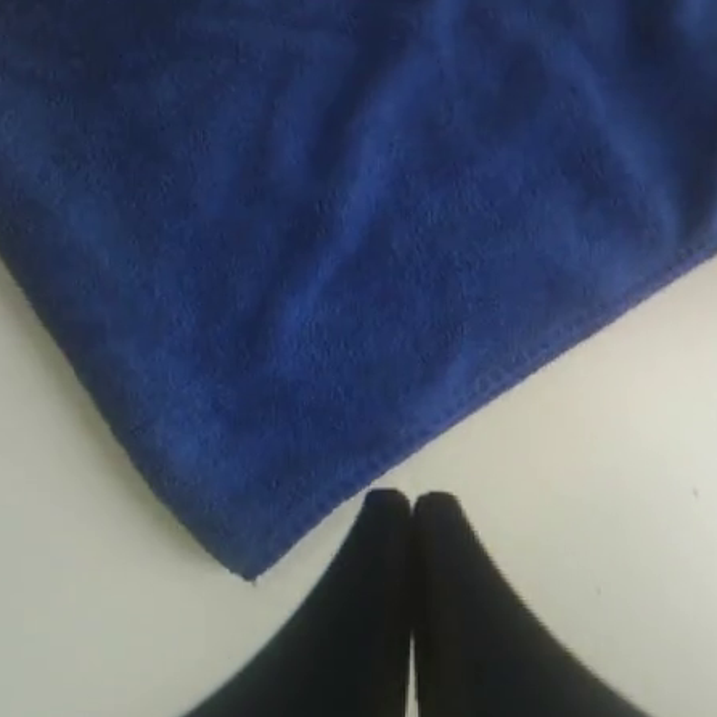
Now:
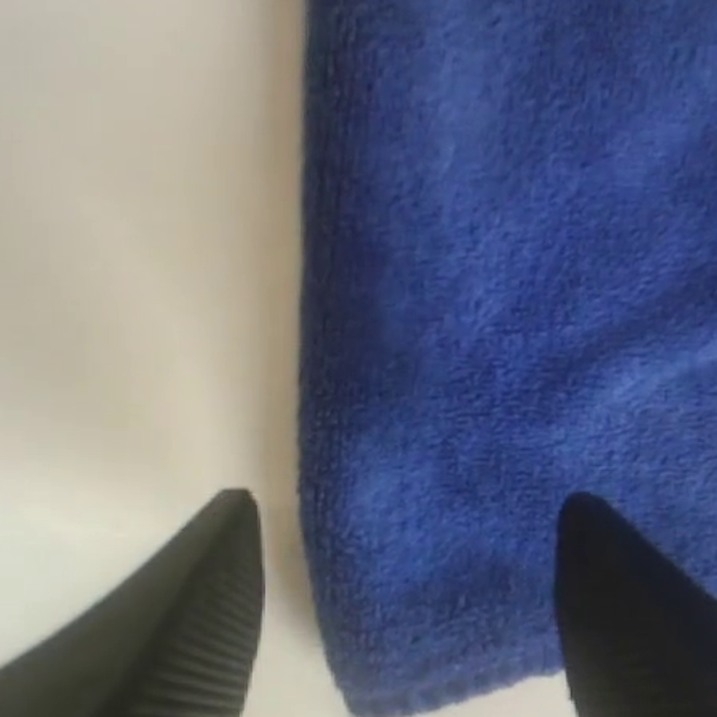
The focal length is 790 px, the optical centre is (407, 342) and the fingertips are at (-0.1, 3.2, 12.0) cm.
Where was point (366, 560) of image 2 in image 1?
[199, 491]
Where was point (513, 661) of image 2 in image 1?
[323, 498]
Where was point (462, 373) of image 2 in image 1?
[196, 362]
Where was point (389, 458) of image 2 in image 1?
[182, 430]
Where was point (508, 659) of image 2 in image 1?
[320, 498]
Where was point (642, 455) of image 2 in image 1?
[331, 347]
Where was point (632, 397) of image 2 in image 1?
[303, 319]
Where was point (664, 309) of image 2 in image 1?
[284, 263]
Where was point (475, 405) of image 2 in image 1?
[216, 375]
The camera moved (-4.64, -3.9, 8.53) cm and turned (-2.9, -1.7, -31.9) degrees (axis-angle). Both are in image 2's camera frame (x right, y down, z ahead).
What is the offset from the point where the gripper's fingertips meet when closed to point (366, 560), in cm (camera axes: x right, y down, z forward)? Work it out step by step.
In image 1: (199, 491)
Lens distortion: small
Without the rotation = (199, 491) rotated by (2.9, 1.7, 31.9) degrees = (188, 327)
Parallax in y = 327 - 560 = -233 px
Pixels from centre = 327 - 342 = -15 px
Depth = (focal length * move down - pixels from centre * move ahead) / parallax = (790 * (-3.9) - (-15) * 8.53) / (-233) = (-3081 - (-127.95)) / (-233) = -2953.05 / (-233) = 12.7 cm
Right of the camera = (x - centre x) * depth / focal length = (366 - 407) * 12.7 / 790 = -0.7 cm
Down from the camera = (y - centre y) * depth / focal length = (560 - 342) * 12.7 / 790 = 3.5 cm
Offset = (right, down, depth) - fingertips = (-0.7, 3.5, 12.7) - (-0.1, 3.2, 12.0) = (-0.6, 0.3, 0.7) cm
Between the fingers? maybe
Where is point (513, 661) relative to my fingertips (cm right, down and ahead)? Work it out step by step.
In image 1: (323, 498)
Lens distortion: small
Without the rotation = (323, 498) rotated by (2.9, 1.7, 31.9) degrees = (288, 398)
Parallax in y = 398 - 661 = -263 px
Pixels from centre = 398 - 342 = 56 px
Depth = (focal length * move down - pixels from centre * move ahead) / parallax = (790 * (-3.9) - 56 * 8.53) / (-263) = (-3081 - 477.68) / (-263) = -3558.68 / (-263) = 13.5 cm
Right of the camera = (x - centre x) * depth / focal length = (513 - 407) * 13.5 / 790 = 1.8 cm
Down from the camera = (y - centre y) * depth / focal length = (661 - 342) * 13.5 / 790 = 5.5 cm
Offset = (right, down, depth) - fingertips = (1.8, 5.5, 13.5) - (-0.1, 3.2, 12.0) = (1.9, 2.3, 1.5) cm
Between the fingers? no
